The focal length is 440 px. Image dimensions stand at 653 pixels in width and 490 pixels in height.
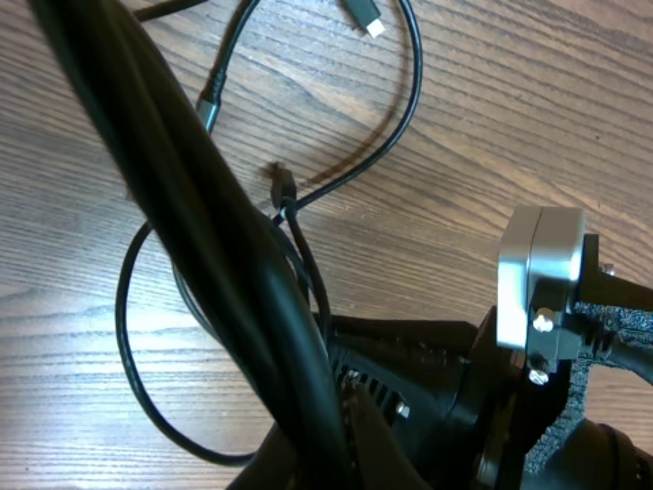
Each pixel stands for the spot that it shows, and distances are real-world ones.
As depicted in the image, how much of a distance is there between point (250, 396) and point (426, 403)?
207 millimetres

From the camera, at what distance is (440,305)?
34.2 cm

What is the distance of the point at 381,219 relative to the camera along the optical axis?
293 mm

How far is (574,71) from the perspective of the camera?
0.281 m

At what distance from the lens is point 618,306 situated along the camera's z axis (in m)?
0.122

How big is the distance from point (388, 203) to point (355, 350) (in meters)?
0.134

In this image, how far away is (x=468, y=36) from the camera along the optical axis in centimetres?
25.3

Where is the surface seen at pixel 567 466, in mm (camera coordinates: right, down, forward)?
(84, 77, 150)

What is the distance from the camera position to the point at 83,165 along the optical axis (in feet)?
0.755

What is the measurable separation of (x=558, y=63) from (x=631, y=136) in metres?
0.097

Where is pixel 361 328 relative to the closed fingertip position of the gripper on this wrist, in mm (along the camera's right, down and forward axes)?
(13, 2, 93)

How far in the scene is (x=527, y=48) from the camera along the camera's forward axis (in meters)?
0.266

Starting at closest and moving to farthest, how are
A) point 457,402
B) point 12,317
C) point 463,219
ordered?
point 457,402 → point 12,317 → point 463,219

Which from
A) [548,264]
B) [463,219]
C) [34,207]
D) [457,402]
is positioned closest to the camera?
[548,264]

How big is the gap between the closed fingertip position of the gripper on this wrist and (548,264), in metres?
0.073

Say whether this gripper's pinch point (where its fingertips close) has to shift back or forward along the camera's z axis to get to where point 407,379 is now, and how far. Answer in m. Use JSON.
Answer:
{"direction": "forward", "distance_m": 0.066}

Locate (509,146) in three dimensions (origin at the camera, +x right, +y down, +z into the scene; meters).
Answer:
(0.123, -0.066, 0.294)

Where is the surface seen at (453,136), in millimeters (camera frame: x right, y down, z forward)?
(81, -69, 279)

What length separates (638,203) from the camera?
0.352 m

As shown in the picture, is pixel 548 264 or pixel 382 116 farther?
pixel 382 116

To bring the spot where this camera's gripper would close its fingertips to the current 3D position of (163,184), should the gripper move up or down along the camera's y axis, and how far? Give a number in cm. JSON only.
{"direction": "up", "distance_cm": 4.3}

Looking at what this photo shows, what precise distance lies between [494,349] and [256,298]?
126 mm

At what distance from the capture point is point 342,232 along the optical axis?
0.949ft

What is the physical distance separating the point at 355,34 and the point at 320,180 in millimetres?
83

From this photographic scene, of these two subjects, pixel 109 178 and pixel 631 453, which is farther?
pixel 109 178

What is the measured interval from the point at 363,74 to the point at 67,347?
0.242 metres
